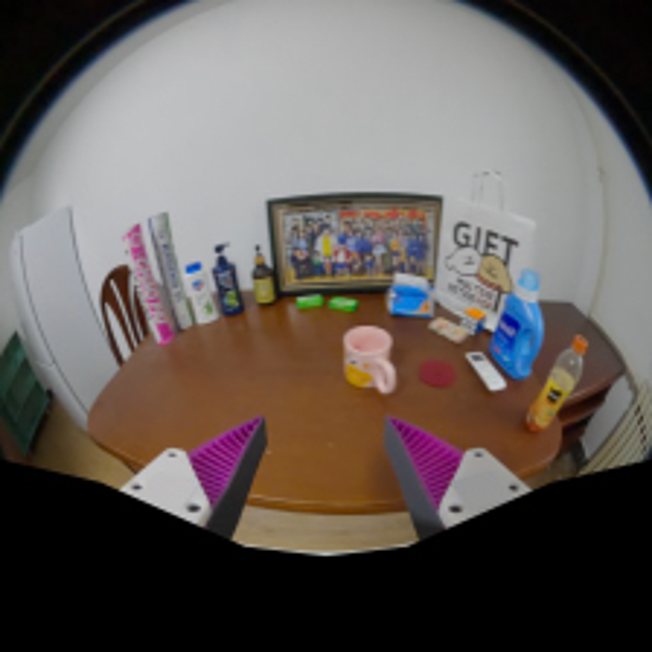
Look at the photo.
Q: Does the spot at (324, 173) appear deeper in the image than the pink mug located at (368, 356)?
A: Yes
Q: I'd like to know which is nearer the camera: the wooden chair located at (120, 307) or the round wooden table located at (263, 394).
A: round wooden table
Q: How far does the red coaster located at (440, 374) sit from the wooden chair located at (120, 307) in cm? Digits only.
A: 135.4
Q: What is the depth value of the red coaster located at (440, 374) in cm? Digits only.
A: 53.5
